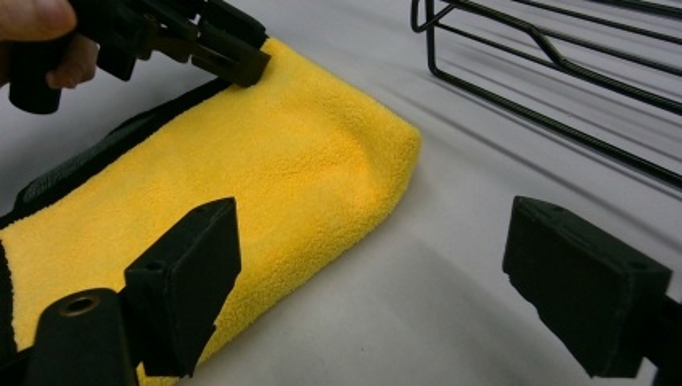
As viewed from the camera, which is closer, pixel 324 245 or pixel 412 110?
pixel 324 245

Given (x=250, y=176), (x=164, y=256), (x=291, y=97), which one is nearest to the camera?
(x=164, y=256)

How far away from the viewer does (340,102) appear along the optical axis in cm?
17.0

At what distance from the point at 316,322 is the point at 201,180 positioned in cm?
9.1

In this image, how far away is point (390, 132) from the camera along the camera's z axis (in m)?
0.149

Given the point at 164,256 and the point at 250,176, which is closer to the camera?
the point at 164,256

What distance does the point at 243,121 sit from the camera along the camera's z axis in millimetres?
195

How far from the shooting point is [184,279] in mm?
67

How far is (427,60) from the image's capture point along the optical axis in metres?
0.201

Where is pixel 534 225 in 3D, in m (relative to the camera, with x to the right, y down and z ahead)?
(0.046, 0.008, 0.083)

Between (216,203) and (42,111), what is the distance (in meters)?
0.205

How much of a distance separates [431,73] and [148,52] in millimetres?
161

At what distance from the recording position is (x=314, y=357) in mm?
133

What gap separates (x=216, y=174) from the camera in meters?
0.176

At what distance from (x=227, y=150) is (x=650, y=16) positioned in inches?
9.72

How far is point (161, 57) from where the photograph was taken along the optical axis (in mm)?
291

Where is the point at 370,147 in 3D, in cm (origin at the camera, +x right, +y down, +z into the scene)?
(1.3, -2.0, 15.5)

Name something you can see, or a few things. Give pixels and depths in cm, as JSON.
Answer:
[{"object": "yellow cloth", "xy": [266, 169], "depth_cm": 16.8}]
